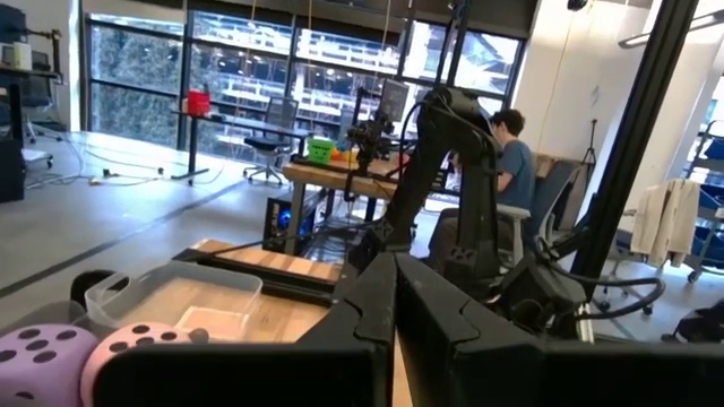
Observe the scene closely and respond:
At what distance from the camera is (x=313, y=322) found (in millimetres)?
628

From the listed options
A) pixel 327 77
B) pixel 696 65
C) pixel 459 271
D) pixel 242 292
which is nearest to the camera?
pixel 459 271

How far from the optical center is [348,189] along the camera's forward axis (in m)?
1.909

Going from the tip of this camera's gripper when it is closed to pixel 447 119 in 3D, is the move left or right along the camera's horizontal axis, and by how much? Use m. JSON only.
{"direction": "right", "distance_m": 0.103}

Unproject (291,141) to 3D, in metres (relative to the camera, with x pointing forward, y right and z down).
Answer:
(4.555, -0.907, -0.810)

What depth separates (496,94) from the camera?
434.6cm

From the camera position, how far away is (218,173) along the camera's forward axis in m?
4.715

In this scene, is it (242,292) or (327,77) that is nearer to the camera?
(242,292)

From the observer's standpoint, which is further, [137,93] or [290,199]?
[137,93]

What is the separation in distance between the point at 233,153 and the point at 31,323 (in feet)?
15.570

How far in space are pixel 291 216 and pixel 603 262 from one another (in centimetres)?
167.1

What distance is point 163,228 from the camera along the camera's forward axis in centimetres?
293.7

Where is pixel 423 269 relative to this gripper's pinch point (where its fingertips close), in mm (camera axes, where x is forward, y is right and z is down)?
(-17, 5, -3)

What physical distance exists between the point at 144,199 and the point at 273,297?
3407 mm

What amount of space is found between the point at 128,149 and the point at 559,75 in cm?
535.0

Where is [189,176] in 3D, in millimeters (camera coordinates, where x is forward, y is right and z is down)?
(4330, -2074, -357)

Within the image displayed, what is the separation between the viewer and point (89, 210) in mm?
3045

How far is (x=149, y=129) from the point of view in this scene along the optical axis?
16.104 ft

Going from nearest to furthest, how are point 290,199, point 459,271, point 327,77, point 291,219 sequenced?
point 459,271
point 291,219
point 290,199
point 327,77

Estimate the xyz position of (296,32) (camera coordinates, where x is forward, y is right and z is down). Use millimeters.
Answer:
(4439, -820, -2130)

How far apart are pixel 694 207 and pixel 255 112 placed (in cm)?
453.9

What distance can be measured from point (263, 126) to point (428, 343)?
464.7 cm

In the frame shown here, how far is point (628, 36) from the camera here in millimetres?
3802

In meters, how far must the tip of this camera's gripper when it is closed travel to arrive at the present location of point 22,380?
0.405

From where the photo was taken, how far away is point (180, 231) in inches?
115.94

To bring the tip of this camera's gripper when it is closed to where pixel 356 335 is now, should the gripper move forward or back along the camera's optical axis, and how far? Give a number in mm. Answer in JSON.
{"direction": "back", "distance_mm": 49}
